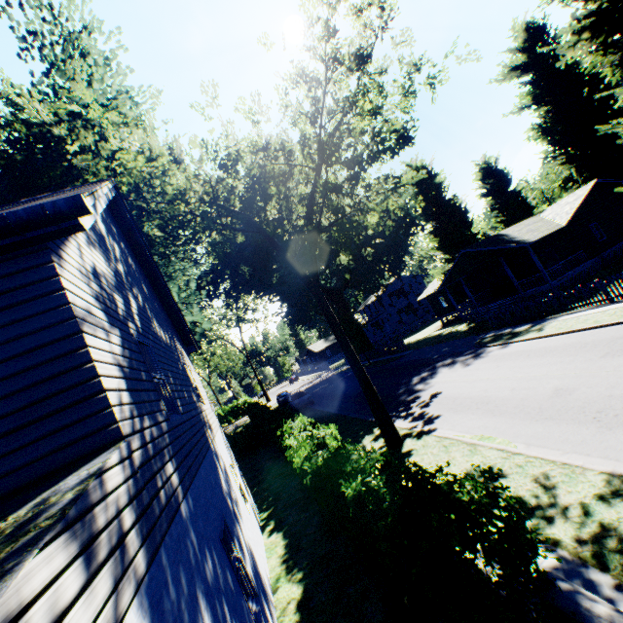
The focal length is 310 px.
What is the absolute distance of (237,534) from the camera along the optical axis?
243 inches

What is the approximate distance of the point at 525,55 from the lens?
105ft

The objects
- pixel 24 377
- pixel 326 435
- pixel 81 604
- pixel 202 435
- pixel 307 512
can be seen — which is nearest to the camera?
pixel 81 604

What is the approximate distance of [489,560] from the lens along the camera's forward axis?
11.0ft

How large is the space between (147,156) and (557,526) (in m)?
13.8

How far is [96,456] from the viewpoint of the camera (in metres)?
2.87

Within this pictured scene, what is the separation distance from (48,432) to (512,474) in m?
8.28

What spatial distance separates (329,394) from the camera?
103ft

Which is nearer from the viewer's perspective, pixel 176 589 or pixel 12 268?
pixel 176 589

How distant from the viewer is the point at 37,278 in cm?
324

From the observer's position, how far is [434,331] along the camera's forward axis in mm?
39312

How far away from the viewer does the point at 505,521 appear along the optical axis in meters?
3.43

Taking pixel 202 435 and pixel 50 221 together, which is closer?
pixel 50 221

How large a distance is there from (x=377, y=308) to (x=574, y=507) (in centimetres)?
5495

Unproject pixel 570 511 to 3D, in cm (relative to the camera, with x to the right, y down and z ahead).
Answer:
(438, 338, 526)

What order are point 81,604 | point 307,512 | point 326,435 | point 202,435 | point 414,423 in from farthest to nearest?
point 414,423, point 307,512, point 326,435, point 202,435, point 81,604

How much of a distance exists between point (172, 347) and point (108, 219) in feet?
12.6

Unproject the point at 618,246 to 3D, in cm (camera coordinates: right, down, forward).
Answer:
(2570, -542, 2606)

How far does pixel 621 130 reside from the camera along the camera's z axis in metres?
12.1

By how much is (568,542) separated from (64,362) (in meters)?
7.26

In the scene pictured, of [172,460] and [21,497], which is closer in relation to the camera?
[21,497]

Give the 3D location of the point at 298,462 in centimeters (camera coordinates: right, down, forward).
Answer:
(-36, 410, 844)

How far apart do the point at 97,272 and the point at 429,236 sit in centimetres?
4032
